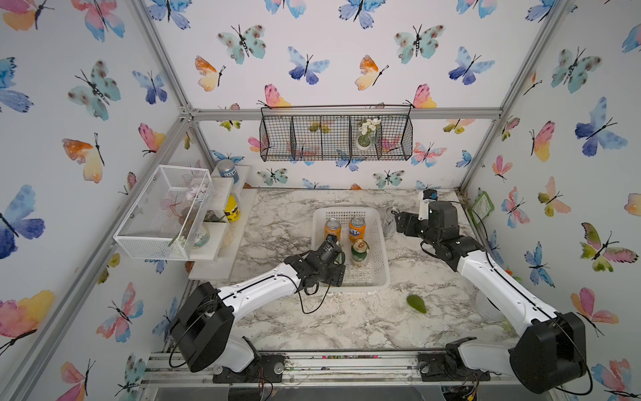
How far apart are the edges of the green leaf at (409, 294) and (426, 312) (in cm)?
7.6
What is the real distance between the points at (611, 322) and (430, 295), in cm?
43.7
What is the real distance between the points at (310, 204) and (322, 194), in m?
0.09
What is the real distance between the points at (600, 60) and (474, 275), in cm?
62.7
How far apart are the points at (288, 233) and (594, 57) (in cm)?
106.7
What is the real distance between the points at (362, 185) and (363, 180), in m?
0.02
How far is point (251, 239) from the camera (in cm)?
105.4
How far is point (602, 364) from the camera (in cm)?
61.7
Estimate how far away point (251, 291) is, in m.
0.49
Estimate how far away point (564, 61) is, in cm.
72.0
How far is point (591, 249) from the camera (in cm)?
64.2
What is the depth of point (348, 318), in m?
0.85
